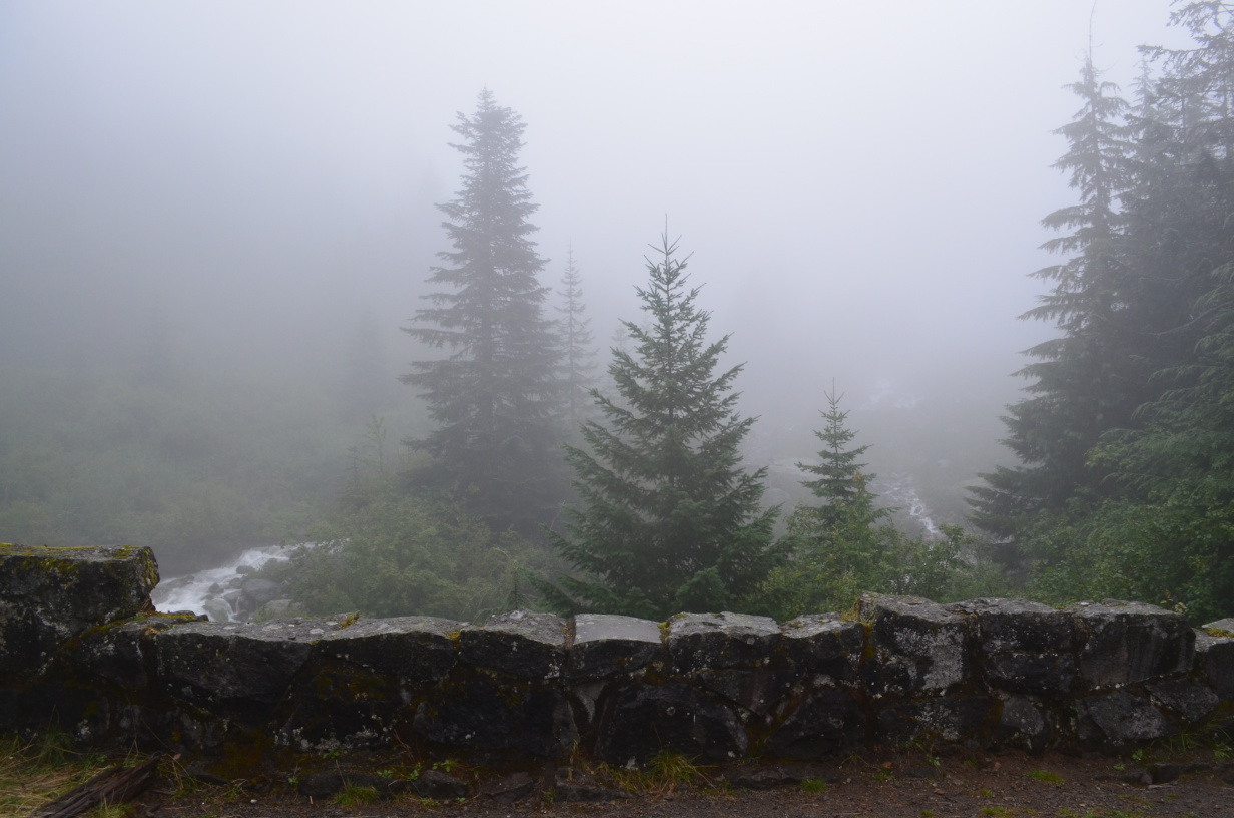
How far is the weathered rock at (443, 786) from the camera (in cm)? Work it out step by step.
Endpoints: (413, 781), (467, 790)
True size ≈ 28.6 cm
Size in pixels = √((467 − 413)² + (790 − 781)²) = 55 px
Focal length ≈ 560 px
Distance = focal length × true size ÷ size in pixels = 560 × 28.6 ÷ 55 = 291.2 cm
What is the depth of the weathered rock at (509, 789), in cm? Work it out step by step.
Endpoints: (492, 799), (532, 778)
True size ≈ 23.7 cm
Size in pixels = √((532 − 492)² + (799 − 778)²) = 45 px
Distance = focal length × true size ÷ size in pixels = 560 × 23.7 ÷ 45 = 294.9 cm
